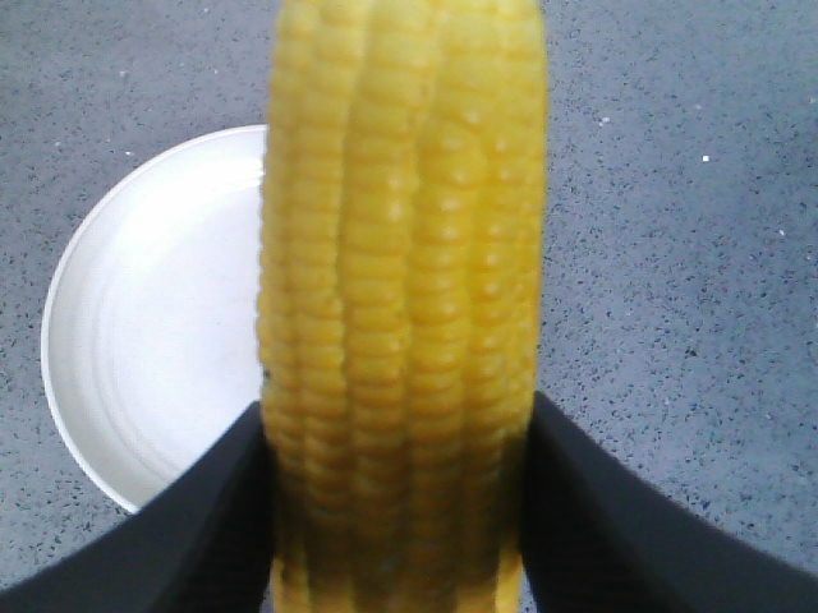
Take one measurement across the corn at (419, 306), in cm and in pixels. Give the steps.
Physical span ≈ 4.4 cm
Edges: (258, 300), (538, 311)
Span in pixels = √((538 − 258)² + (311 − 300)²) = 280 px
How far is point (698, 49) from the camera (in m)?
0.380
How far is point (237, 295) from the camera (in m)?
0.318
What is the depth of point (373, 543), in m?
0.097
